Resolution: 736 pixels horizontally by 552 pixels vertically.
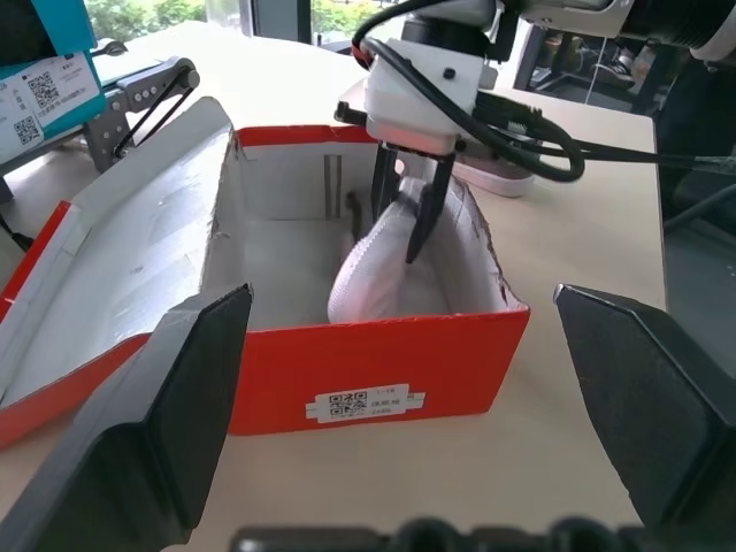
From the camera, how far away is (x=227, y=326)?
0.286 feet

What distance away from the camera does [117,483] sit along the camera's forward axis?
0.197 feet

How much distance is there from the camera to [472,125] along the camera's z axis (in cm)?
19.5

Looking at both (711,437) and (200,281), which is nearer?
(711,437)

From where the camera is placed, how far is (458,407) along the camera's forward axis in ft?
0.798

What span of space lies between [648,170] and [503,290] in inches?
15.57

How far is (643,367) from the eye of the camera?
0.238 feet

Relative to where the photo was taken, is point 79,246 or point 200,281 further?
point 79,246

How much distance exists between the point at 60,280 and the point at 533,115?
11.29 inches

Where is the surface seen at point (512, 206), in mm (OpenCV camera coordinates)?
(136, -69, 426)

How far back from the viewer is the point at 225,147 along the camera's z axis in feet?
0.932

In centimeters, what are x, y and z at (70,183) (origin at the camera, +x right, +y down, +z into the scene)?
(-26.7, -8.7, 40.5)

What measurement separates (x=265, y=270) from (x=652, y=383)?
0.278m

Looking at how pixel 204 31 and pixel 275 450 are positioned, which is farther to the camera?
pixel 204 31

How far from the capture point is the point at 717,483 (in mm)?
60

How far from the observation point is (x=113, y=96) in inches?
15.61

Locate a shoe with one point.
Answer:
(385, 270)

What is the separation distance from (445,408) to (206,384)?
18.7cm
